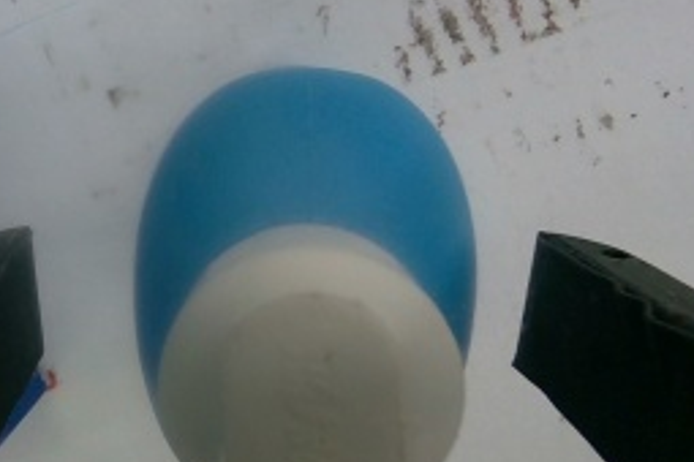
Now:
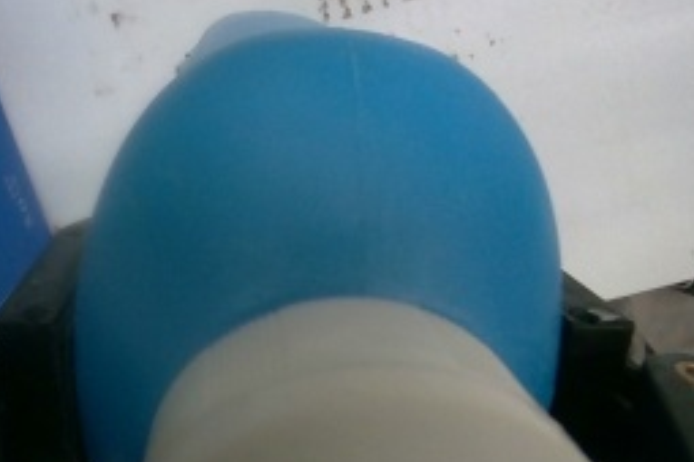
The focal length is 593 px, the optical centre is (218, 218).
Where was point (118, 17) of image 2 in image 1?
[117, 94]
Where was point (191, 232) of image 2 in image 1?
moved
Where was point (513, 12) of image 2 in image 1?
out of view
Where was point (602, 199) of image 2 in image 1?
out of view
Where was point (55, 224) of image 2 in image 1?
[48, 369]
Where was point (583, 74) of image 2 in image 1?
out of view
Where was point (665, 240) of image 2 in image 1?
out of view
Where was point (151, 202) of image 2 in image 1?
moved
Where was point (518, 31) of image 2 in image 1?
out of view
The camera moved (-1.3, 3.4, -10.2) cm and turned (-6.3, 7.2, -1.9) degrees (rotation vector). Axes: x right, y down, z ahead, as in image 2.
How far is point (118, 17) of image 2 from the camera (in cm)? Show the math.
Same point in image 1: (117, 94)
Lens distortion: small
Without the rotation = (117, 94) rotated by (6.3, -7.2, 1.9) degrees = (39, 14)
Parallax in x = 39 - 118 = -79 px
Pixels from centre = 39 - 218 = -179 px
Depth = (focal length * move right - pixels from centre * move ahead) / parallax = (593 * (-1.3) - (-179) * (-10.2)) / (-79) = (-770.9 - 1825.8) / (-79) = -2596.7 / (-79) = 32.9 cm
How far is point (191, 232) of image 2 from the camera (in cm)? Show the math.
Same point in image 1: it moved, so can't triangulate
Depth ~ 7.1 cm
